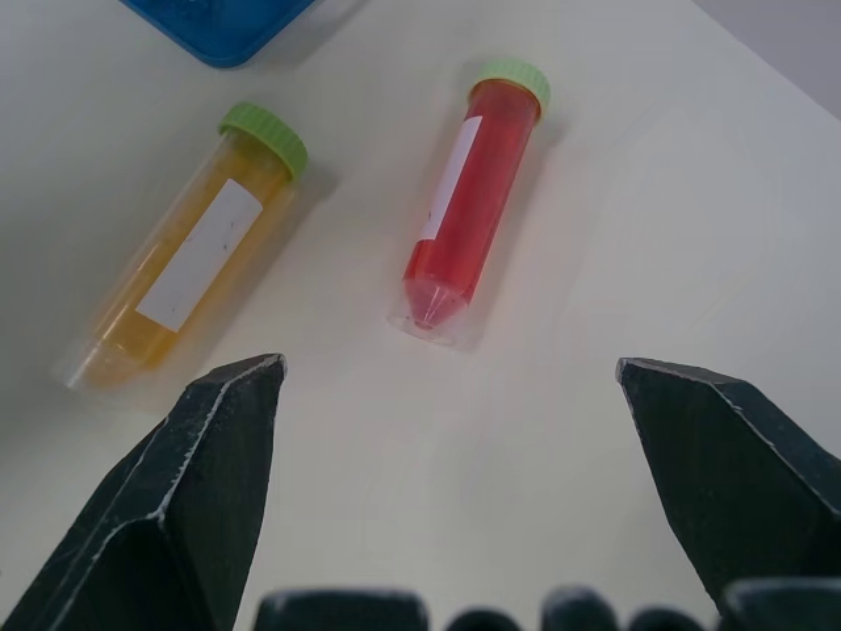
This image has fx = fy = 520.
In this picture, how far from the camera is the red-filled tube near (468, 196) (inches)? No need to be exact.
The red-filled tube near (468, 196) sits about 8 in away.
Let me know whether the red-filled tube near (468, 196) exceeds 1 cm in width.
Yes.
